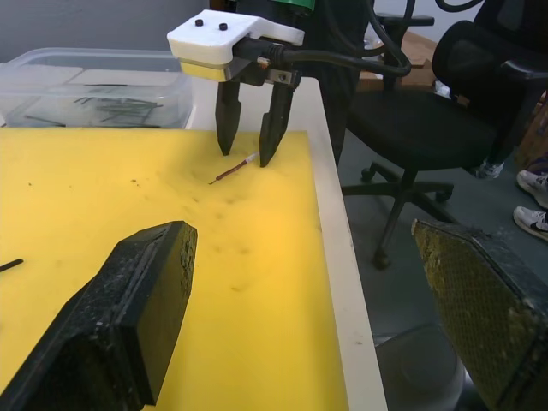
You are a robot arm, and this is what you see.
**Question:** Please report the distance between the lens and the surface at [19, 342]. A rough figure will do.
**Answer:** Estimated at 7 inches.

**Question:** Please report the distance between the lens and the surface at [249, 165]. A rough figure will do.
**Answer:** Estimated at 12 inches.

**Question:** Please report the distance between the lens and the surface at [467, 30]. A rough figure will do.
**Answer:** Estimated at 39 inches.

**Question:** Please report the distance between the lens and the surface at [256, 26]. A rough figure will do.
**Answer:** Estimated at 9 inches.

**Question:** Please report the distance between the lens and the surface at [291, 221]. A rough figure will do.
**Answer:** Estimated at 10 inches.

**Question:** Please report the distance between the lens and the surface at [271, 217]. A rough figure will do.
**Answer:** Estimated at 10 inches.

